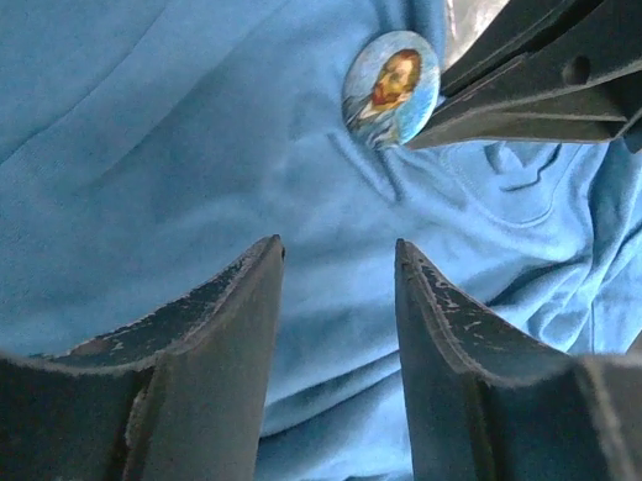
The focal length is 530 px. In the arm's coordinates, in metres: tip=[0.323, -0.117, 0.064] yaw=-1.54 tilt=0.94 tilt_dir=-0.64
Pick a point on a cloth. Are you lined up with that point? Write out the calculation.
Cloth: pixel (104, 37)
Spot straight below the gripper: (250, 215)
Offset right in the image ≈ -0.043 m
Offset up in the image ≈ 0.057 m
Image right, in the arm's axes = (cos(yaw), sin(yaw)) = (cos(-1.54), sin(-1.54)) = (0.031, -1.000)
Image up, in the arm's axes = (-sin(yaw), cos(yaw)) = (1.000, 0.031)
Move = offset right · image right + offset up · image up = -0.043 · (0.031, -1.000) + 0.057 · (1.000, 0.031) = (0.056, 0.045) m
Target = tip + move = (0.323, -0.117) + (0.056, 0.045) = (0.379, -0.072) m
Distance to move = √(0.056² + 0.045²) = 0.072 m
Lined up (within 0.02 m)? 0.072 ≥ 0.02, so no
